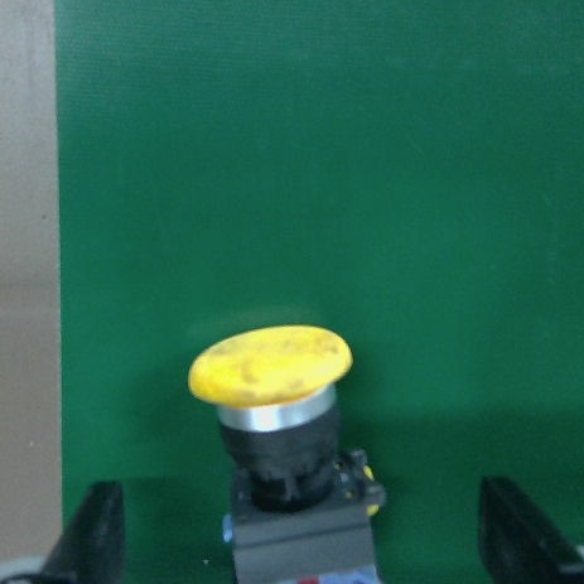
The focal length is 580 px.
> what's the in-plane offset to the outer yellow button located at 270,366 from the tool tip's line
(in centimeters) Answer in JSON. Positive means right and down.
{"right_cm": -0.8, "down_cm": -4.1}
